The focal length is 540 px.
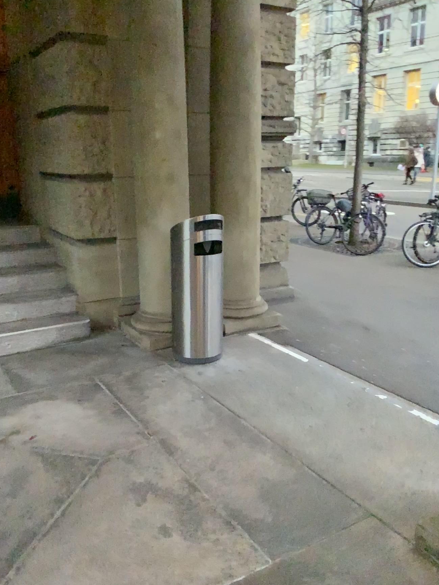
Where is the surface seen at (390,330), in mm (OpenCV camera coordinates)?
(1570, 349, 4954)

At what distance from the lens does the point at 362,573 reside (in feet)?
6.19

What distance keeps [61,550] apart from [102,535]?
0.16 meters

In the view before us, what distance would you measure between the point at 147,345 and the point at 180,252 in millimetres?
822

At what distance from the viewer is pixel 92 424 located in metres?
2.93

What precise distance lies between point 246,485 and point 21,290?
2.89 meters

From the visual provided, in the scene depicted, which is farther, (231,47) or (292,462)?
(231,47)

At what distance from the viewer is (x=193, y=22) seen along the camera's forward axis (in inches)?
154

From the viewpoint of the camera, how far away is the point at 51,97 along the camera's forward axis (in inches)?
164

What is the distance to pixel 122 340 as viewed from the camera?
4167 millimetres

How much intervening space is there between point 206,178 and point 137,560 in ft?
9.69

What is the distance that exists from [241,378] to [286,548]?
5.14ft

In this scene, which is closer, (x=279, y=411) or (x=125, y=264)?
(x=279, y=411)

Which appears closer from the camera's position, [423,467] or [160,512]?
[160,512]

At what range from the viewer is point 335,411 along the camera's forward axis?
3.08 metres

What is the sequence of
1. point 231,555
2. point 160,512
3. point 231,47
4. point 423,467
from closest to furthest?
point 231,555 → point 160,512 → point 423,467 → point 231,47

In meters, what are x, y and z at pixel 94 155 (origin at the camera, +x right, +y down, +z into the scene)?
(-0.99, -1.09, 4.27)

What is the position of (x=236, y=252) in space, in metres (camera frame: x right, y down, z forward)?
(0.14, -0.33, 4.37)

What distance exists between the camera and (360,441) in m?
2.75

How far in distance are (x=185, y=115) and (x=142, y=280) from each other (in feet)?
4.15

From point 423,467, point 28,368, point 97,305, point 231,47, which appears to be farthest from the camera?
point 97,305

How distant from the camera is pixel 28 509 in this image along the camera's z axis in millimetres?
2214

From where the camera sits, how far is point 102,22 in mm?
4007
